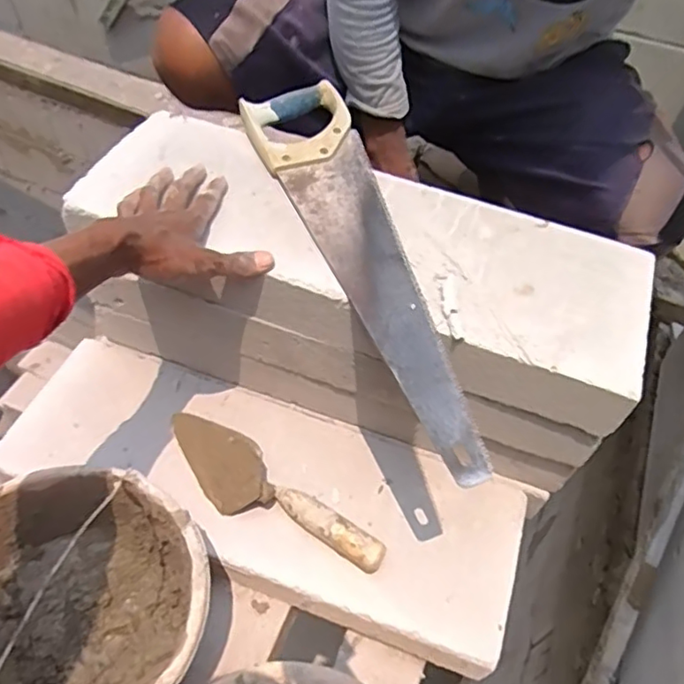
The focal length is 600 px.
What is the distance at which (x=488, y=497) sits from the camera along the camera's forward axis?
69.5 centimetres

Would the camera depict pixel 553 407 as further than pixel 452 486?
No

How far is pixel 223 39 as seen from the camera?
2.448 feet

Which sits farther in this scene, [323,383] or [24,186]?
[24,186]

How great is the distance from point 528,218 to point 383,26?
32.3 cm

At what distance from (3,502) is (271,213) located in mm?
387

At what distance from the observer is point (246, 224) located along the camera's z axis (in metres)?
0.620

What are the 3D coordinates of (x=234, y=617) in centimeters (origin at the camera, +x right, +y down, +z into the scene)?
(-11.9, 30.5, 66.8)

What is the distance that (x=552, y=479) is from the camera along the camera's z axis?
689mm

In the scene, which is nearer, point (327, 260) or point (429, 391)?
point (429, 391)

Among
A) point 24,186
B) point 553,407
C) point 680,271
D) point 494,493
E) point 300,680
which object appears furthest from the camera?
point 24,186

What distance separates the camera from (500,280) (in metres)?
0.596

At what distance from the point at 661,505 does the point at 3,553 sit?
2.296 feet

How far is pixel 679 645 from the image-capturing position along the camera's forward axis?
0.586 meters

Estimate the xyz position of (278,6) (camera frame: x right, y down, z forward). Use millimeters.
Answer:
(-80, -424, 763)

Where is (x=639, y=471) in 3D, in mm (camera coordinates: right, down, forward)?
(444, 193, 901)

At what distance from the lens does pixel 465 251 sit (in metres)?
0.618

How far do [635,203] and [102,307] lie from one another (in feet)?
2.020

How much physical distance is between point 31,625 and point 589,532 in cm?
87.8

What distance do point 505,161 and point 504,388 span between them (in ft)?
1.265

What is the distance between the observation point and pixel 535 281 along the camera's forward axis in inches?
23.44

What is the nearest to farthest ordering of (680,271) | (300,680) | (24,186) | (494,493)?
(300,680) → (494,493) → (680,271) → (24,186)

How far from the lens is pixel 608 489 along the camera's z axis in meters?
1.039
